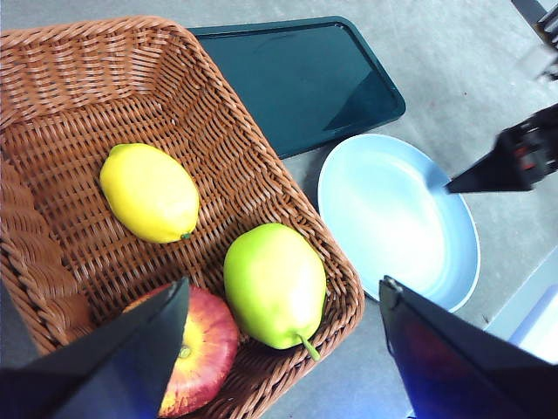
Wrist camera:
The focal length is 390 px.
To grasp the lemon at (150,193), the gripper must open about 75mm.
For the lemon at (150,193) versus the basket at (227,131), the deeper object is the basket.
